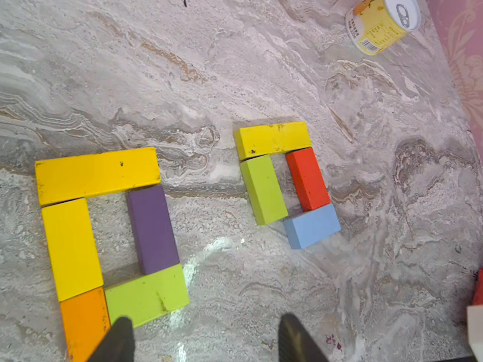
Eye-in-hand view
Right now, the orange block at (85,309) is 15 centimetres from the gripper tips.
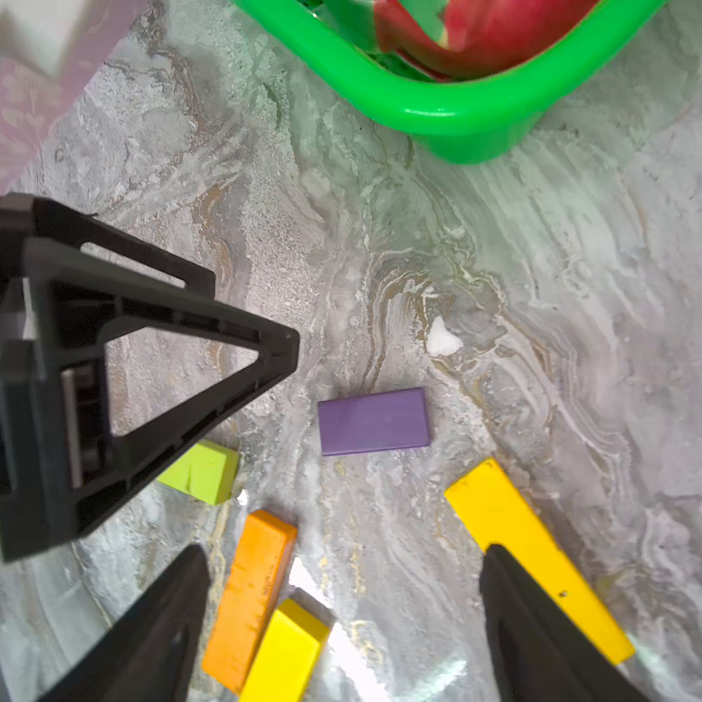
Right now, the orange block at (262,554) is 15 centimetres from the gripper tips.
